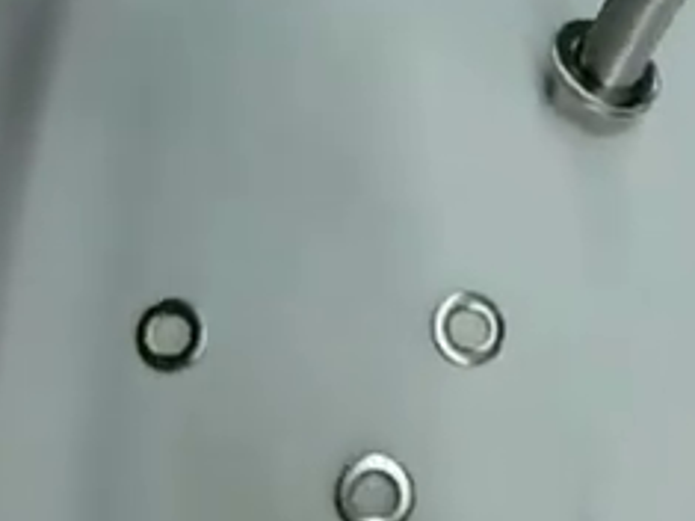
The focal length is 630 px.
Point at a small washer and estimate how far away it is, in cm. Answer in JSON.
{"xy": [468, 327], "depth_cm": 16.2}
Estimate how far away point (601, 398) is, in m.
0.157
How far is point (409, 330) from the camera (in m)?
0.162
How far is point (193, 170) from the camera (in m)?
0.175
